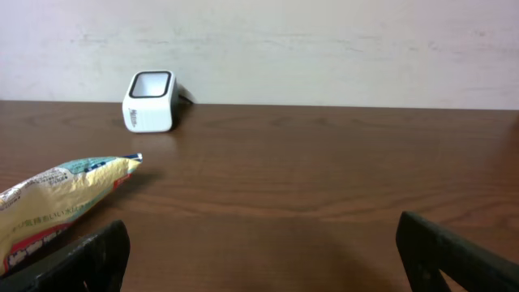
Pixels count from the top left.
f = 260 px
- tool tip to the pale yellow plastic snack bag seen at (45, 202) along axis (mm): 131
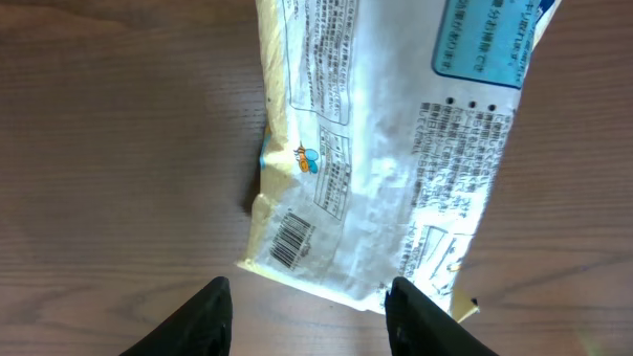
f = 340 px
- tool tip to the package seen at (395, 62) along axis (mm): 44
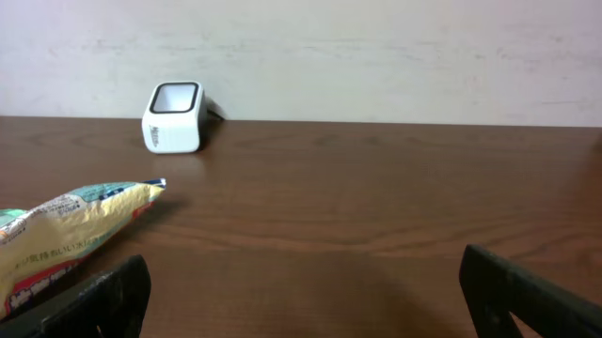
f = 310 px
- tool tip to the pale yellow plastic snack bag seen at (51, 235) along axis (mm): 129
